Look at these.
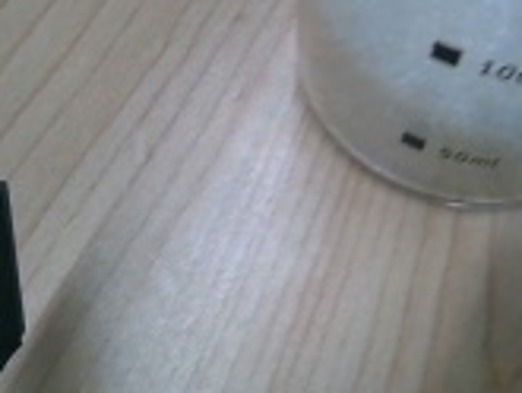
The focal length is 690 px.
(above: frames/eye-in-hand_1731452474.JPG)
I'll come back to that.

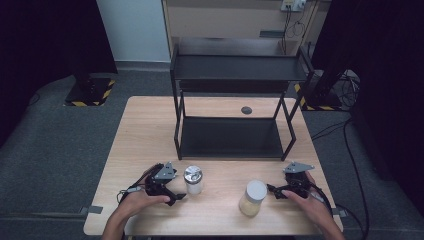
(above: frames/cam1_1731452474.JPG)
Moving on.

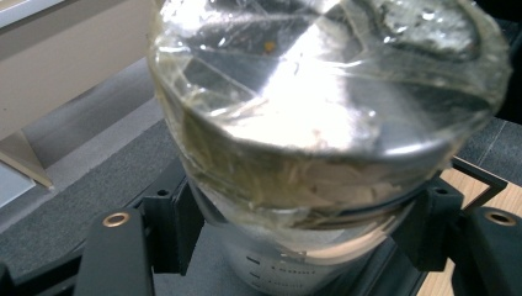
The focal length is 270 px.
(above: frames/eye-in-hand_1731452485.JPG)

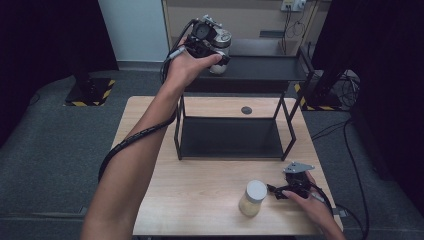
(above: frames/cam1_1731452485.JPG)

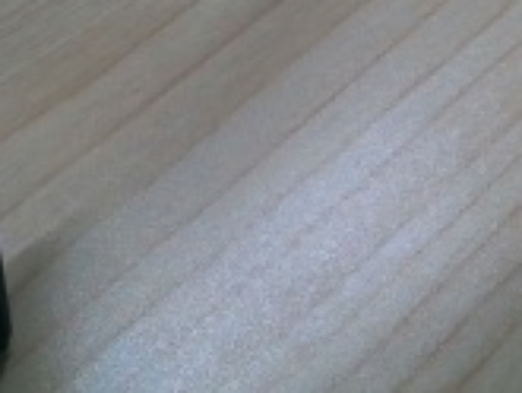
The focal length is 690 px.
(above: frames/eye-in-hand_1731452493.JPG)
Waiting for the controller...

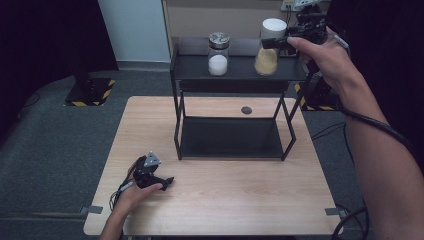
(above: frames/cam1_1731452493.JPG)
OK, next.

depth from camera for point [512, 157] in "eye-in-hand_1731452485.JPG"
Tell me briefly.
About 44.3 in.

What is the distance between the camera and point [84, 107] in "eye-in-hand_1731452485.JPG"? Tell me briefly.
Its depth is about 65.4 in.

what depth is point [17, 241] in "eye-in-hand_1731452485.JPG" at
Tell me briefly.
That's 44.6 in.

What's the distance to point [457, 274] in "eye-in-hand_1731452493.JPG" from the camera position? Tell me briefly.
4.5 in or so.

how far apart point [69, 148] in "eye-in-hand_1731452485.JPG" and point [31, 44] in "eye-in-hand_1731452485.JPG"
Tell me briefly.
They're about 24.8 in apart.

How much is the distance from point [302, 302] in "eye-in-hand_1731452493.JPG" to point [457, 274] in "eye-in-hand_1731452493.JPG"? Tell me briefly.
1.0 in or so.

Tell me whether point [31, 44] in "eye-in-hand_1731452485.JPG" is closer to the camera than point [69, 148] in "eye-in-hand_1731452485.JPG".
yes

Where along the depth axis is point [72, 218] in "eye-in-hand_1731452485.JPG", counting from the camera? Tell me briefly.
Close to 46.4 in.

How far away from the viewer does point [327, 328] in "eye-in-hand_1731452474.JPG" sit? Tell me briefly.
3.5 in from the camera.

